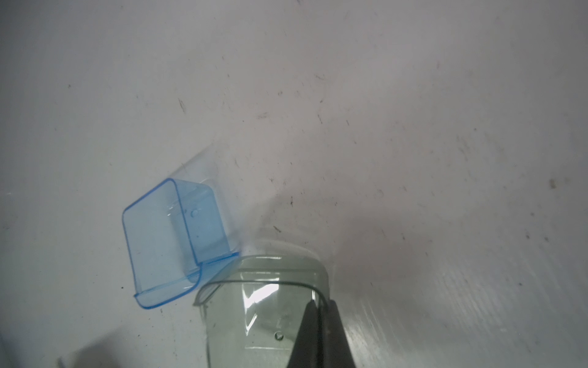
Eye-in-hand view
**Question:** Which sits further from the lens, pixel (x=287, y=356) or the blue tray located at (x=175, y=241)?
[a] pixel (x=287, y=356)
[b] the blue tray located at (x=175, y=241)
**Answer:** [b]

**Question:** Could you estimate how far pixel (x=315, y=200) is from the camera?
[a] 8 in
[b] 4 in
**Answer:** [b]

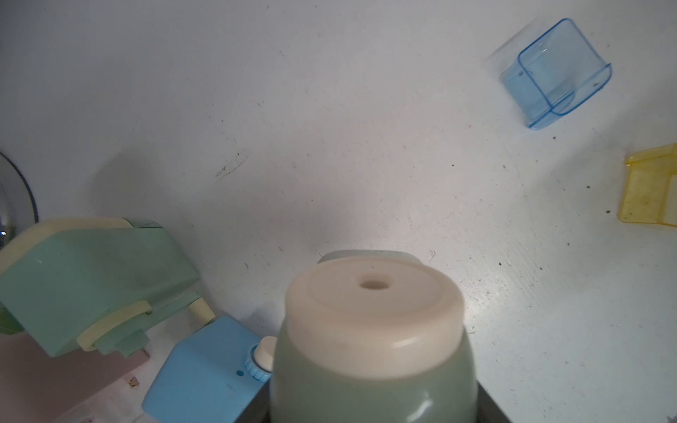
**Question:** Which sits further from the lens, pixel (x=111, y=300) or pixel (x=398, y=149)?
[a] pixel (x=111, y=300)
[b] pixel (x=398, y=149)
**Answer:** [b]

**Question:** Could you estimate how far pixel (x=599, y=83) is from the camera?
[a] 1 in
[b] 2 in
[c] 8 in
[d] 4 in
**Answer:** [c]

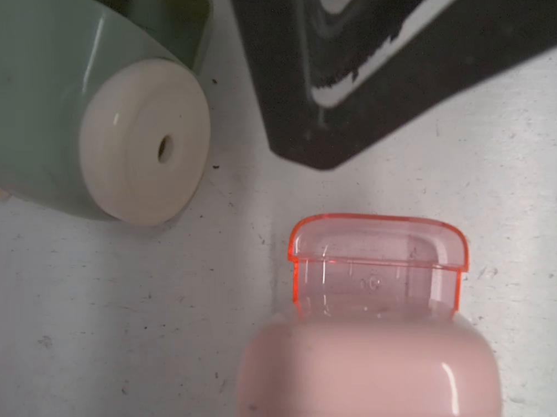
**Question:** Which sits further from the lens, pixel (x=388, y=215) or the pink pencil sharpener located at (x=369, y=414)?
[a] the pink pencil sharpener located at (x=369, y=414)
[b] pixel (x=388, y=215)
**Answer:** [b]

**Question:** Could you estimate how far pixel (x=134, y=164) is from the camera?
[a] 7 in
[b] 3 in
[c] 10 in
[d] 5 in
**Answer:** [d]

